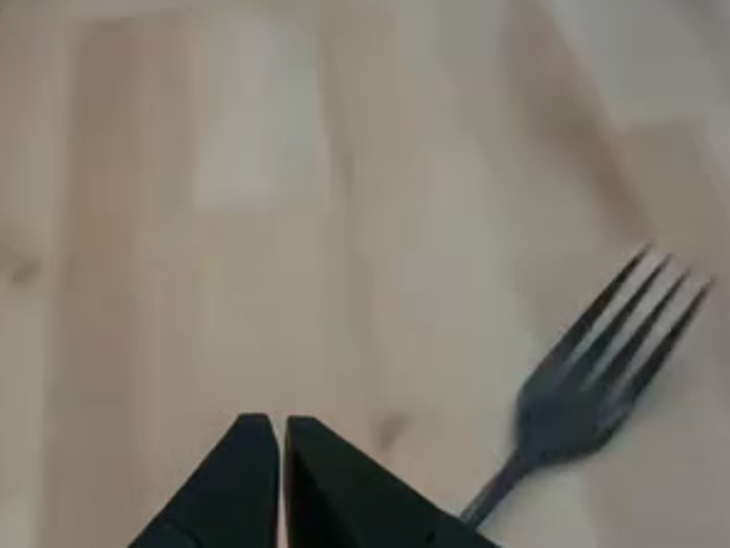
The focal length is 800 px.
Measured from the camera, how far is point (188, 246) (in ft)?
0.78

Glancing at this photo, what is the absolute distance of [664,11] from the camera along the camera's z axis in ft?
1.02

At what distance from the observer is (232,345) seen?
21.9cm

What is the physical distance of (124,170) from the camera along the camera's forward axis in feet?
0.84

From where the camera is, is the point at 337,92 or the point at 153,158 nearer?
the point at 153,158

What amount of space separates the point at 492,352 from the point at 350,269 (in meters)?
0.05

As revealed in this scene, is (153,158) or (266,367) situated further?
(153,158)

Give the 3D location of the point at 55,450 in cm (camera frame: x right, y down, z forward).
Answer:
(-8.0, 4.6, 19.6)

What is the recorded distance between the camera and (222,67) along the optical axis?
11.29 inches

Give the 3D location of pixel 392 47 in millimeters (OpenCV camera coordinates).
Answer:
(8, -81, 295)

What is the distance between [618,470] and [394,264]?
0.08 meters

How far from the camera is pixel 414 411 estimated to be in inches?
8.28

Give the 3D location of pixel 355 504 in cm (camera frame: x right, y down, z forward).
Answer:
(-0.1, 2.2, 7.7)

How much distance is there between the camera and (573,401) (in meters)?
0.21

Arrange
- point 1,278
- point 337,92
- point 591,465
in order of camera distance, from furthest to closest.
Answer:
point 337,92 → point 1,278 → point 591,465

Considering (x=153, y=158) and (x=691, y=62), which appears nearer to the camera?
(x=153, y=158)

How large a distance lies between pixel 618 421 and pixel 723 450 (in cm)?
2.4

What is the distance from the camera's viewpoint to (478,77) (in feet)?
0.94

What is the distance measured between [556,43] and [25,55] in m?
0.19

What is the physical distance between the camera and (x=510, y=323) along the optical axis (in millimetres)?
228

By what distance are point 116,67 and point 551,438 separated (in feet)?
0.64

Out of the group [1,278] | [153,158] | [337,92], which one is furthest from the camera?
[337,92]

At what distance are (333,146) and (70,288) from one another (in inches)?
3.83
